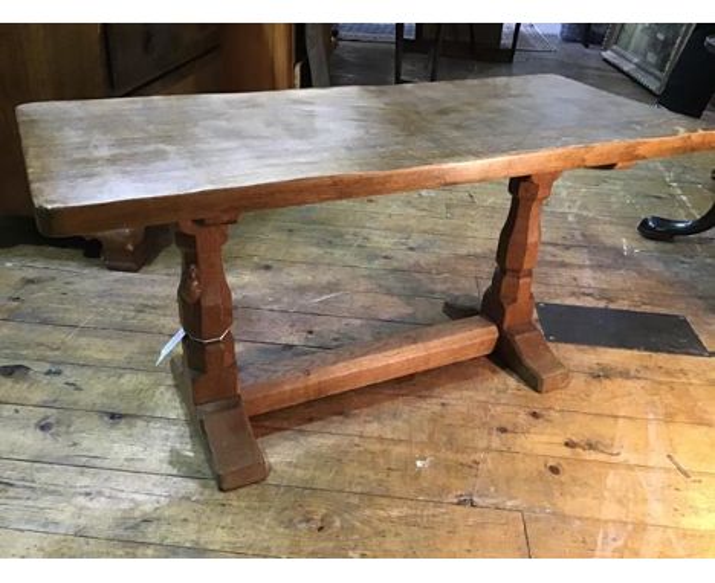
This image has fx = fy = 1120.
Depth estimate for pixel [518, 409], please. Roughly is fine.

196 centimetres

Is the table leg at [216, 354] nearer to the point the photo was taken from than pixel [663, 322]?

yes

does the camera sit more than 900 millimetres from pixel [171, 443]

yes

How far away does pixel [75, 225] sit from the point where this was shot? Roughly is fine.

147 centimetres

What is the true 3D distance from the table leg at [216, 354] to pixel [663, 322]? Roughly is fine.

94 centimetres

